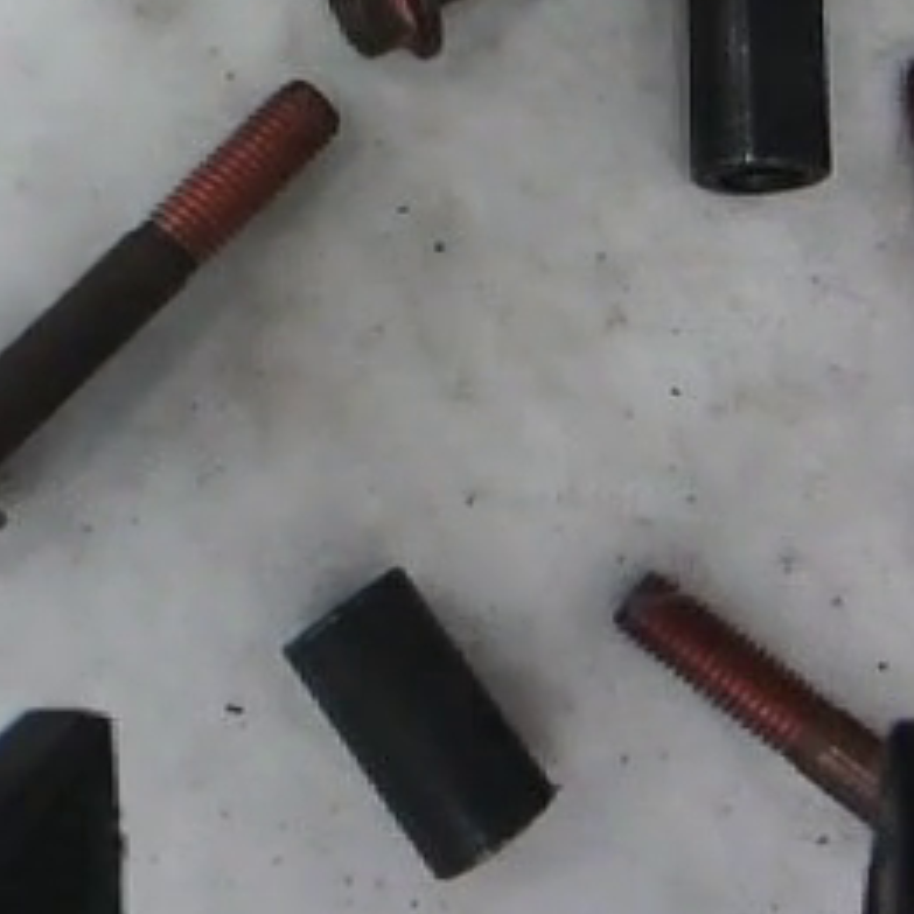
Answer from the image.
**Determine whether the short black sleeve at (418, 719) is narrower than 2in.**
Yes.

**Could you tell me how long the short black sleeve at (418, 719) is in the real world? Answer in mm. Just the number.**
34

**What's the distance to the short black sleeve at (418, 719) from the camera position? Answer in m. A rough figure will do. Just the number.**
0.20

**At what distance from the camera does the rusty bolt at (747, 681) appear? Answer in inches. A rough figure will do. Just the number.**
8

